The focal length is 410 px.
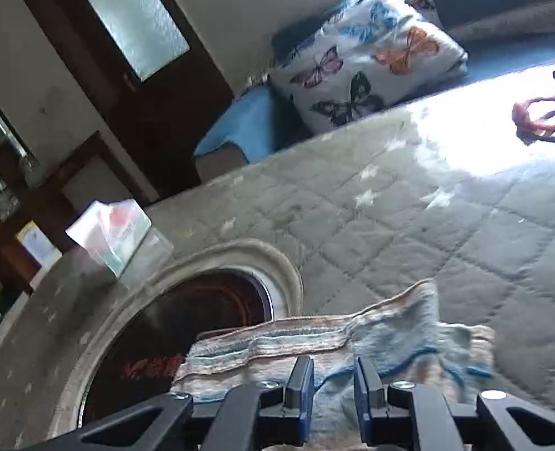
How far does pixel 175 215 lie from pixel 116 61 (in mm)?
2279

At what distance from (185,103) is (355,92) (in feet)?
4.299

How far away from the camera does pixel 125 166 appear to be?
8.574 feet

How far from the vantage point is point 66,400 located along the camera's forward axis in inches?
15.47

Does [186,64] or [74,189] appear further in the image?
[74,189]

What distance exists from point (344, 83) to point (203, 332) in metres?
1.225

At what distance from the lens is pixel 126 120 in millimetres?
2515

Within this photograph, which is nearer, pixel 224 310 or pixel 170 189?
pixel 224 310

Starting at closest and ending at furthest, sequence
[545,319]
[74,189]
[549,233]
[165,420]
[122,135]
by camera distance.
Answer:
1. [165,420]
2. [545,319]
3. [549,233]
4. [122,135]
5. [74,189]

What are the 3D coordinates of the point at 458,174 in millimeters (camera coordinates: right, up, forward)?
(153, 46, 328)

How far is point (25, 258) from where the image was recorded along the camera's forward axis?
399.9 centimetres

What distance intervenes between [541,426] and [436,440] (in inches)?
1.05

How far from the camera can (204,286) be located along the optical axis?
0.412m

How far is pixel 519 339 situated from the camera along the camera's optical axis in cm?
18.7

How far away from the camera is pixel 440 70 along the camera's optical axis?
1.270m

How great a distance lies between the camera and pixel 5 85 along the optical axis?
239.8 cm

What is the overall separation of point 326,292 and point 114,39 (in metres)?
2.655

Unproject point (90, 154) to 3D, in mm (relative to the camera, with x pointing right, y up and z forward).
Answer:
(-1215, 475, 2460)

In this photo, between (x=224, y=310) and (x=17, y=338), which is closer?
(x=224, y=310)

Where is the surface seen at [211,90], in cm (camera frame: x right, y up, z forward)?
(-37.9, 75.6, 222.8)

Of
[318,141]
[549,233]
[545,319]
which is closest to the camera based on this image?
[545,319]

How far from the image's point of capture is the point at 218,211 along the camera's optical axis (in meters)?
0.536

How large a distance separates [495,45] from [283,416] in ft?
5.733
